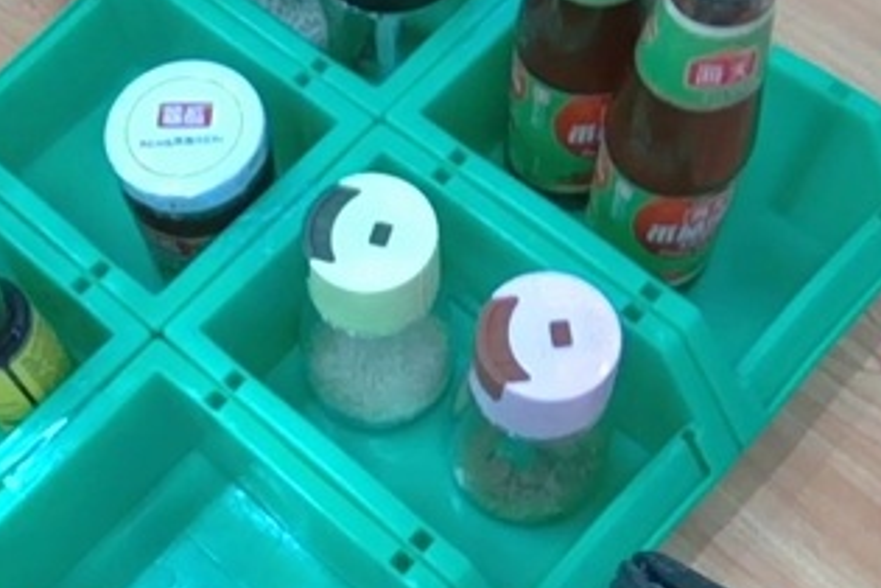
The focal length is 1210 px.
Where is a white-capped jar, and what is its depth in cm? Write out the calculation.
Position in the image: (188, 119)
Opposite edges: (157, 67), (227, 226)
Size in the image = √((227 - 157)² + (226 - 67)²) = 174 px
Physical size ≈ 6.7 cm
Distance = focal length · physical size / size in the image = 1210 · 6.7 / 174 = 46.6 cm
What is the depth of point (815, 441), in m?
0.478
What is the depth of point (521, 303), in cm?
39.6
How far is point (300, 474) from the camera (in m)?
0.418
